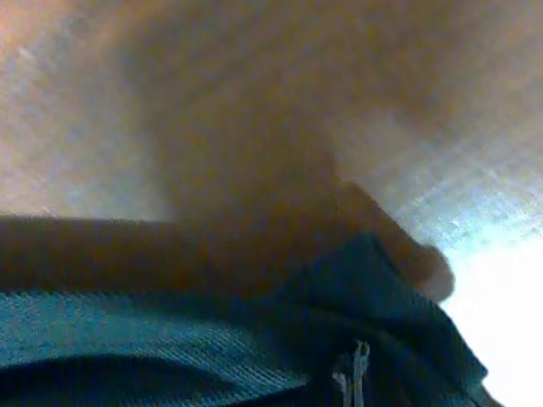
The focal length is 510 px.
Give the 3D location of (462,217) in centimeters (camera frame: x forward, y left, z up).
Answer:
(9.4, -3.7, -0.3)

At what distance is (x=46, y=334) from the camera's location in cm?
11.0

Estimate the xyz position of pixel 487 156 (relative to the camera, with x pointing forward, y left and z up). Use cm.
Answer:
(8.8, -4.0, 0.9)

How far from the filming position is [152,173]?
10.0 centimetres

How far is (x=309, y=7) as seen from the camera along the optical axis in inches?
3.29

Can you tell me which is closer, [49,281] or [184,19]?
[184,19]

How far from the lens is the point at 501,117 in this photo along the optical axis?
3.35 inches

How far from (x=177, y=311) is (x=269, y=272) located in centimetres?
1.9

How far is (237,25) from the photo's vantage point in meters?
0.087

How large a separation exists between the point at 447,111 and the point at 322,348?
0.171 feet

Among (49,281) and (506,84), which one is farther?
(49,281)

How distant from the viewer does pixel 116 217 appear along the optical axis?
0.105 metres

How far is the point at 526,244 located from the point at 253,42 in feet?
0.210

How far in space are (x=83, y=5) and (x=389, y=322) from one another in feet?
0.261

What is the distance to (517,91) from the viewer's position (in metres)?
0.083

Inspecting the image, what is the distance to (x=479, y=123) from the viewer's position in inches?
3.40

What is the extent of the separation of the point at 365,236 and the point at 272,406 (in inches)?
1.71

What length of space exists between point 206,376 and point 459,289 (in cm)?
5.5

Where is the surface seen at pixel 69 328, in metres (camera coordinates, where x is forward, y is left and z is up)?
(0.108, 0.039, -0.025)

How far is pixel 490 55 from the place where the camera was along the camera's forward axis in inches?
3.21

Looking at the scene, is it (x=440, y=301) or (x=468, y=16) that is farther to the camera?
(x=440, y=301)
